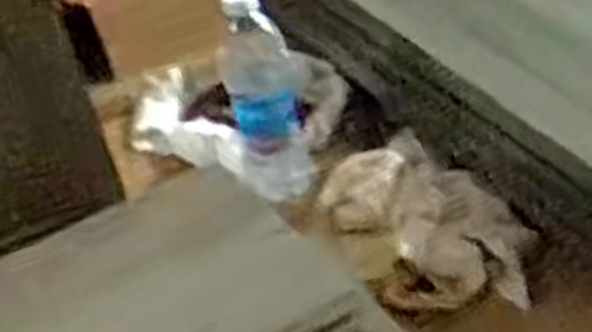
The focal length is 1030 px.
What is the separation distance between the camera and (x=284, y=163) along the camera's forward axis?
1.123 metres

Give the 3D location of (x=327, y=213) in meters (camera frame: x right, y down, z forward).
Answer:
(0.030, 0.045, 0.984)

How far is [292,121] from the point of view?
42.37 inches

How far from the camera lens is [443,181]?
0.962 metres

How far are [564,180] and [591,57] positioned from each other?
7.67 inches

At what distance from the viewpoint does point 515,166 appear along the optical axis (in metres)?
0.974

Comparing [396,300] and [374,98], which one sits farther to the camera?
[374,98]

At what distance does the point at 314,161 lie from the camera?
116.8 centimetres

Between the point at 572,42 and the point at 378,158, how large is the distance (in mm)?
286

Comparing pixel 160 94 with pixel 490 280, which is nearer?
pixel 490 280

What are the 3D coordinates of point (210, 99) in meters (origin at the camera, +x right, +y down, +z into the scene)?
(-0.100, -0.078, 1.247)

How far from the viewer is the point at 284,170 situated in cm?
112.3

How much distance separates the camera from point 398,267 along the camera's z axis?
3.057 feet

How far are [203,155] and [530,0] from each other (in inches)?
15.76

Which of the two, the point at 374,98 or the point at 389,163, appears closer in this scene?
the point at 389,163

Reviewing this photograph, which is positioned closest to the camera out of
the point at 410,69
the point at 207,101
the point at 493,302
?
the point at 493,302

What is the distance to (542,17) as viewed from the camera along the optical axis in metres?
1.117

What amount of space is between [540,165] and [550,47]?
0.715ft

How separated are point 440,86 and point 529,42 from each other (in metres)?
0.173

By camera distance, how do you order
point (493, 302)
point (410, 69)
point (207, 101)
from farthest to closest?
point (207, 101) → point (410, 69) → point (493, 302)

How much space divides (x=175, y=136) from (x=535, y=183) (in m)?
0.439

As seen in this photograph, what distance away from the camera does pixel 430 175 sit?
968 mm

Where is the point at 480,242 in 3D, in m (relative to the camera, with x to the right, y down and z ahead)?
(0.166, 0.068, 0.915)
